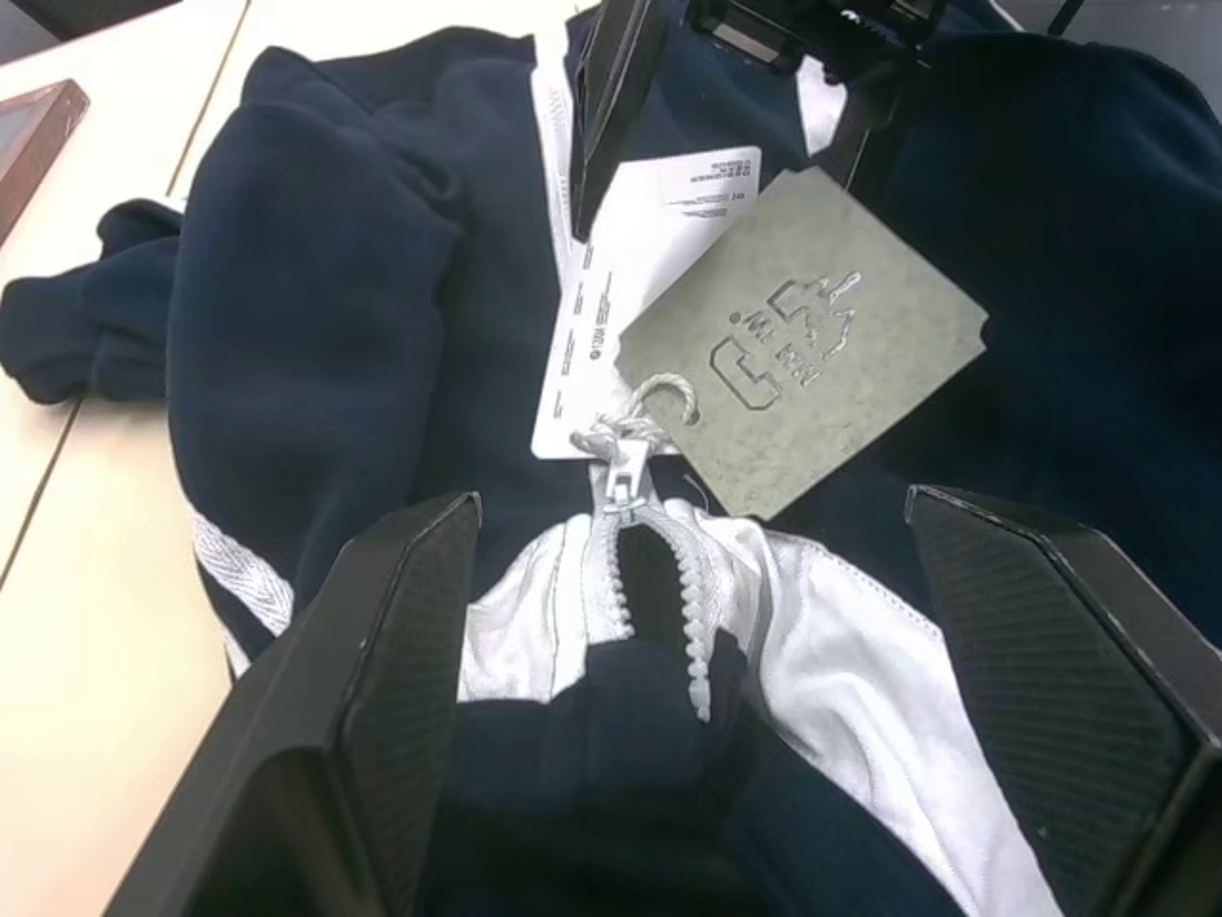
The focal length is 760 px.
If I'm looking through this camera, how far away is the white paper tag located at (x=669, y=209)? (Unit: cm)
It's about 22.4 cm away.

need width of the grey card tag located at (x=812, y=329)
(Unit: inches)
roughly 2.8 in

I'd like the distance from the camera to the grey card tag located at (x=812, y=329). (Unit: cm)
Estimated at 18.0 cm.

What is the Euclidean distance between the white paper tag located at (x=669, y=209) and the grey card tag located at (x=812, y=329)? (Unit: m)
Roughly 0.070 m.

